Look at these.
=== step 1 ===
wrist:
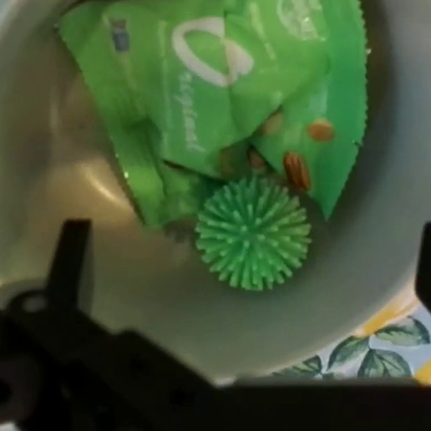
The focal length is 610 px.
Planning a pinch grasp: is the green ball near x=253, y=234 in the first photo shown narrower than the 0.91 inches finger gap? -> No
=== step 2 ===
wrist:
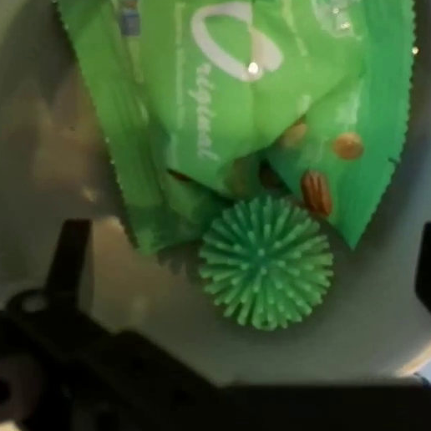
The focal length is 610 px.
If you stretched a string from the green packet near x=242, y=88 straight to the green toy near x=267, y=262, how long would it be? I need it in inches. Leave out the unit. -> 2.0
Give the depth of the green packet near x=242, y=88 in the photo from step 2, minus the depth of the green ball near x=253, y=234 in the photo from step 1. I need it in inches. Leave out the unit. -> -1.5
